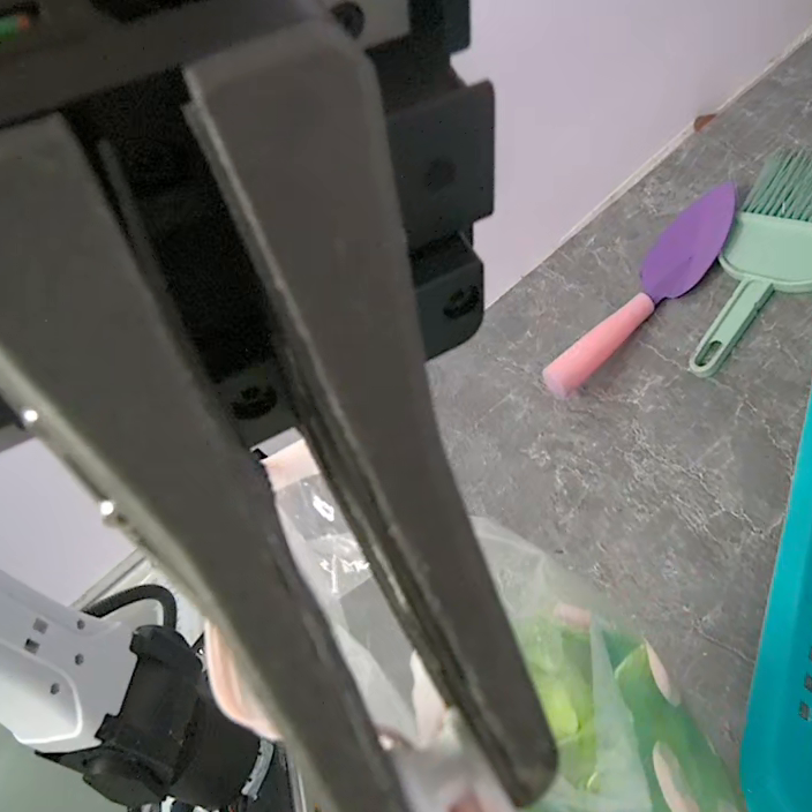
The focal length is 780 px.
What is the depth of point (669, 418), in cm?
53.6
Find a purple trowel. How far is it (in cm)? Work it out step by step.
Position in the image: (689, 245)
Opposite edges: (560, 395), (736, 192)
Apparent size = √((736 - 560)² + (395 - 192)²) = 269 px
Physical size ≈ 20.7 cm
Distance = focal length × physical size / apparent size = 780 × 20.7 / 269 = 60.0 cm
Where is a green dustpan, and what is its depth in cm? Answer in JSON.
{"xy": [781, 255], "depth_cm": 55.6}
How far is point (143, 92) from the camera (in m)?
0.08
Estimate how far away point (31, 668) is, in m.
0.42
